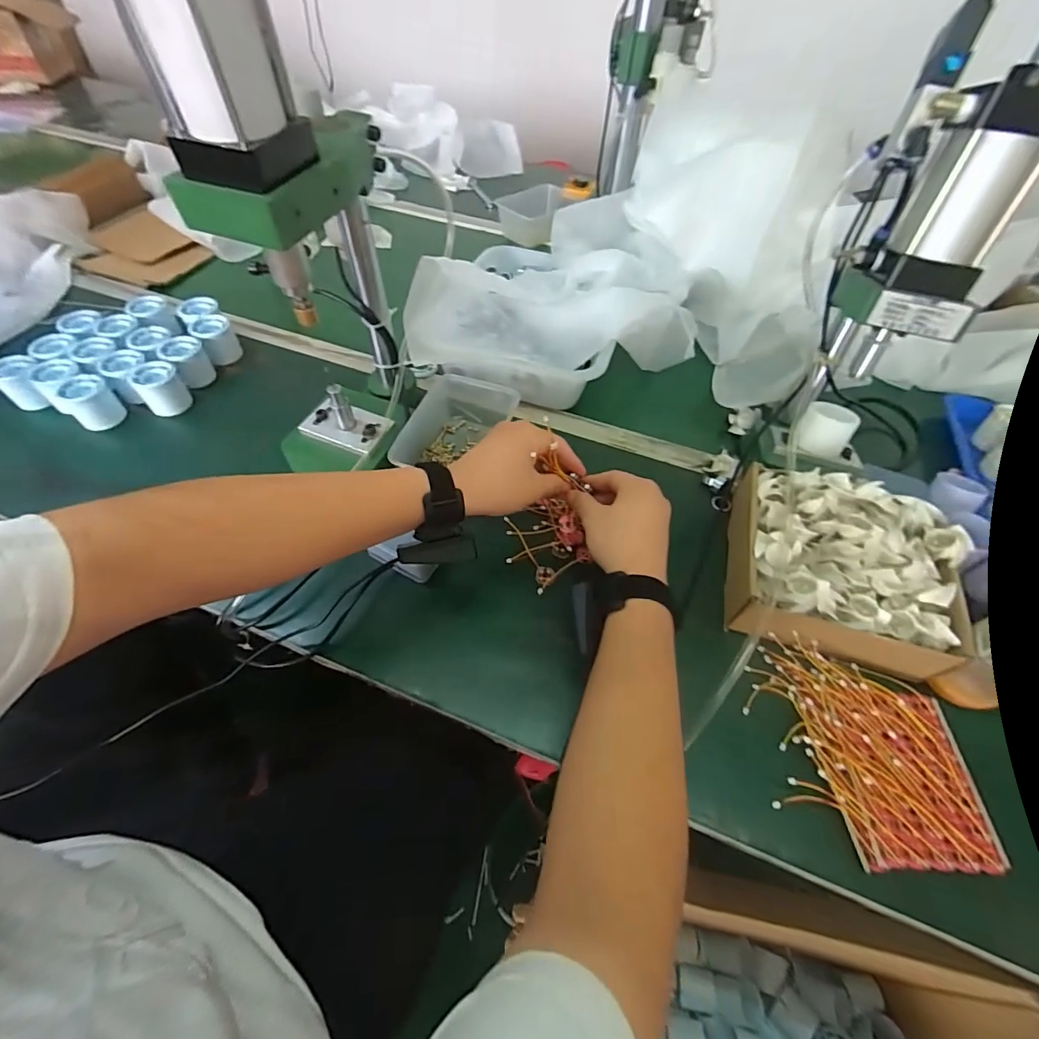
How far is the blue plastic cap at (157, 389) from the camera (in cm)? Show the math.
Edge pixels: (144, 362), (177, 416)
Physical size ≈ 8.7 cm
Size in pixels = sqrt((177 - 144)^2 + (416 - 362)^2) = 63 px
Focal length ≈ 480 px
Distance = focal length * physical size / size in pixels = 480 * 8.7 / 63 = 66.3 cm
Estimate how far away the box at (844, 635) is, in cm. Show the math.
Edge pixels: (731, 507), (972, 656)
Physical size ≈ 29.1 cm
Size in pixels = sqrt((972 - 731)^2 + (656 - 507)^2) = 283 px
Distance = focal length * physical size / size in pixels = 480 * 29.1 / 283 = 49.4 cm
